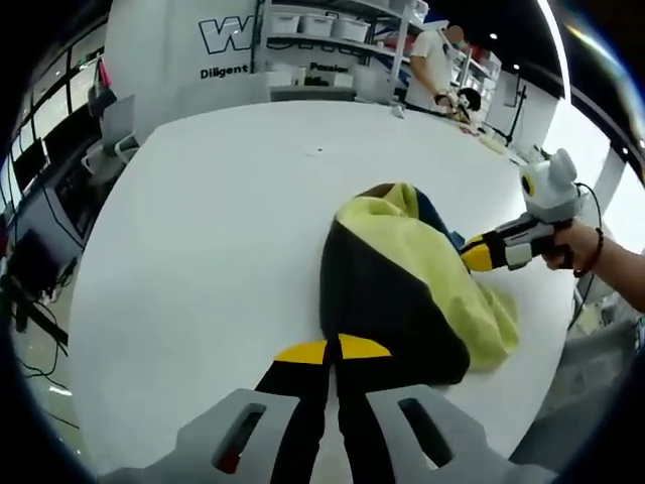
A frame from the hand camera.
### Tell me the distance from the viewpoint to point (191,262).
It's about 20.2 centimetres away.

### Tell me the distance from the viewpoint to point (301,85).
It's about 163.7 centimetres away.

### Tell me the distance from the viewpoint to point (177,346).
It's about 14.0 centimetres away.

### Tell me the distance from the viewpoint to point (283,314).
It's about 18.1 centimetres away.

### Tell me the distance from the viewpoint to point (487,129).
It's about 135.5 centimetres away.

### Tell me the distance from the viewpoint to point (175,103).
It's about 60.8 centimetres away.

